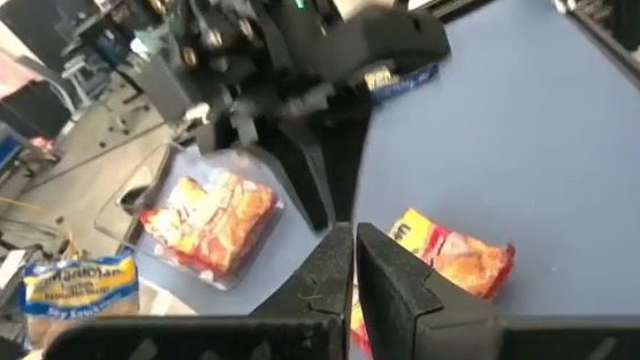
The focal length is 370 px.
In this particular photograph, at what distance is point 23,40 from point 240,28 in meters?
4.589

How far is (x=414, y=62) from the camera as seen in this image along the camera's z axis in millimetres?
155

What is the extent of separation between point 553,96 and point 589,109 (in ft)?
0.139

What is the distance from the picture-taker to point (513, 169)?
1.190 ft

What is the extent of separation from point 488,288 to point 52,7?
15.235 ft

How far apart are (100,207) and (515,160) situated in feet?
10.924

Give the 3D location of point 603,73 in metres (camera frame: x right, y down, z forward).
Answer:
(0.293, -0.111, 0.379)

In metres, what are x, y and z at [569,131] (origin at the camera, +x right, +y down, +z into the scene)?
(0.241, -0.047, 0.356)

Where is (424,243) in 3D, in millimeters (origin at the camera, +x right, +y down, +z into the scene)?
(86, 52, 310)

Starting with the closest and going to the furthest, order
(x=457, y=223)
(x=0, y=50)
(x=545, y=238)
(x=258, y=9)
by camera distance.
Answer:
(x=258, y=9) < (x=545, y=238) < (x=457, y=223) < (x=0, y=50)

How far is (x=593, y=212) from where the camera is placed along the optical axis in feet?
0.982

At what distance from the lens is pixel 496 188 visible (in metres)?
0.360

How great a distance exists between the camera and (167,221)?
1.798 ft

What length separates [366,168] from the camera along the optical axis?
471 millimetres

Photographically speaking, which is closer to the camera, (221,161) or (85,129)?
(221,161)

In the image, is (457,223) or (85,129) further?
(85,129)

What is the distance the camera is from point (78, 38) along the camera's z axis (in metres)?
3.647

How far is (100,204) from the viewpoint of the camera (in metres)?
3.082

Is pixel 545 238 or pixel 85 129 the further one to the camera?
pixel 85 129

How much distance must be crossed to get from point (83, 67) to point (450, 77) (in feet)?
13.961

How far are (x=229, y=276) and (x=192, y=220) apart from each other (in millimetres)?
100

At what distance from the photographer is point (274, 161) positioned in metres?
0.228

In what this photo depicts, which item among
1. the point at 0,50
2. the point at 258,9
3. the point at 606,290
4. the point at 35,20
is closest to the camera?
the point at 258,9
